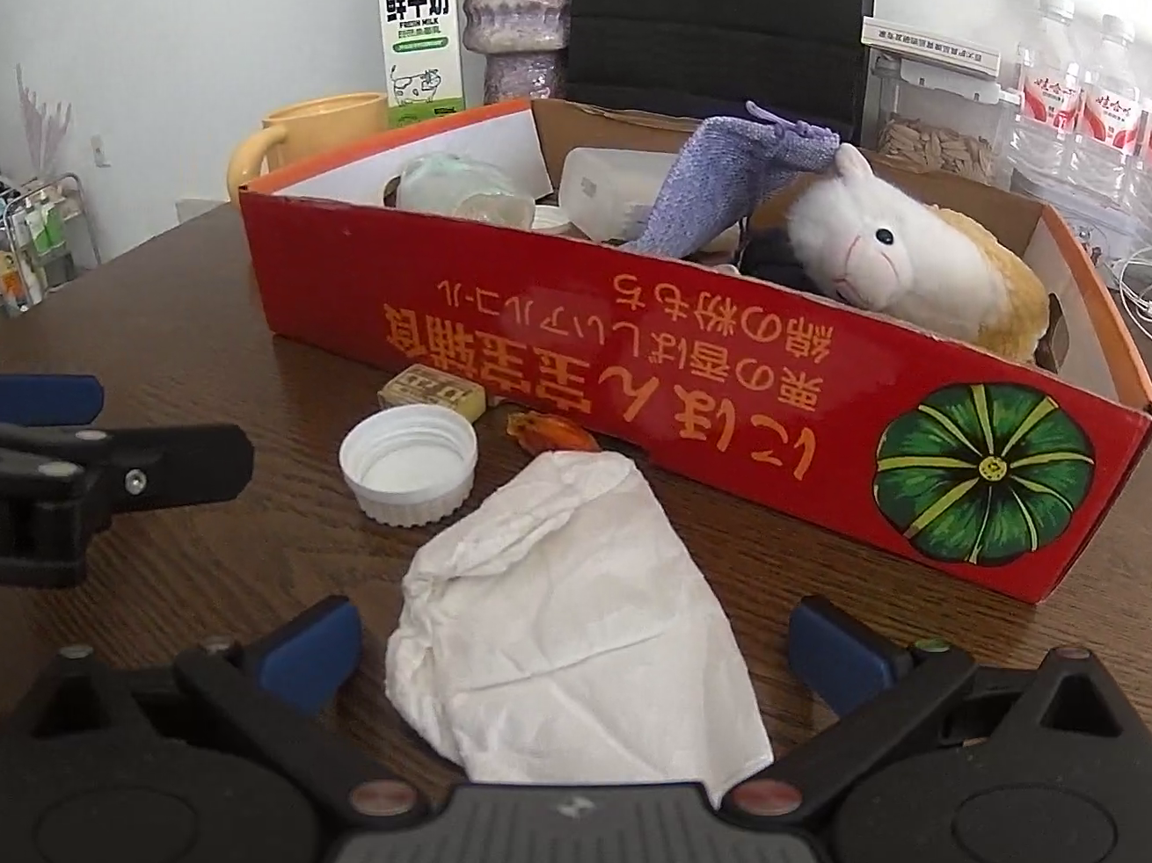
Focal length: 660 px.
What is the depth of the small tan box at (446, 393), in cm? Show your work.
Physical size ~ 3.7 cm
Opposite edges: (385, 383), (487, 401)
Size in pixels = sqrt((487 - 385)**2 + (401 - 383)**2) = 104 px
Depth = focal length * physical size / size in pixels = 660 * 3.7 / 104 = 23.5 cm
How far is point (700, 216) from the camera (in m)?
0.228
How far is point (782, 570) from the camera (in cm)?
17.1
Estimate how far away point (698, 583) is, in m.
0.142
